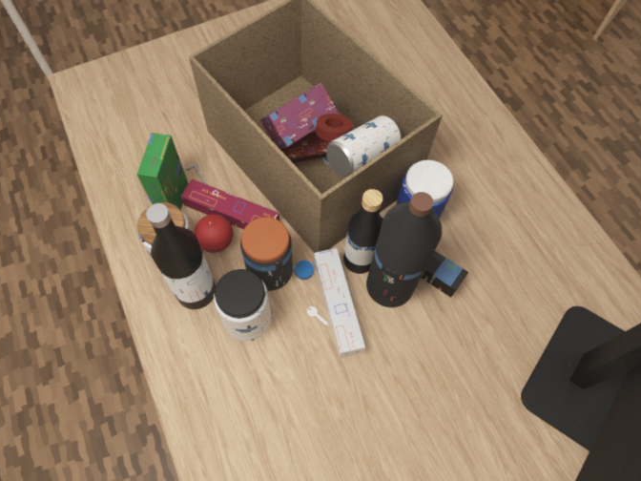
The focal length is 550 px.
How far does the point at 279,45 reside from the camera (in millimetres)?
1114

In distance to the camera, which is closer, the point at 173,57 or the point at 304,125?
the point at 304,125

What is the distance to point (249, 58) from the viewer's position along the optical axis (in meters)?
1.083

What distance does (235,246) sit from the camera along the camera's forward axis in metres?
1.057

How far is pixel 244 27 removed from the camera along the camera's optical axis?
1.011m

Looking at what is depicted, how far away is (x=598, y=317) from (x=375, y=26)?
2.635 ft

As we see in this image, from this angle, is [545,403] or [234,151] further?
[234,151]

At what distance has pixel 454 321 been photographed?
3.296 feet

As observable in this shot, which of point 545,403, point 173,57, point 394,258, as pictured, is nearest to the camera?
point 394,258

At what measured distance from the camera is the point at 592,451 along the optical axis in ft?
2.508

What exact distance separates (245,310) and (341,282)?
208 mm

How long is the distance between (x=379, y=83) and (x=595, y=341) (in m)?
0.591

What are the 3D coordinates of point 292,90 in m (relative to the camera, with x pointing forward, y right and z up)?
(1.226, -0.064, 0.336)

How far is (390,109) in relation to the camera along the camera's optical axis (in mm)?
1034

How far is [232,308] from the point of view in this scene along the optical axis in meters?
0.857

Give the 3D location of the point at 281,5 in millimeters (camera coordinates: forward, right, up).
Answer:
(1038, -74, 446)

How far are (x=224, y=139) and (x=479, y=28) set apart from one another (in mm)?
1497
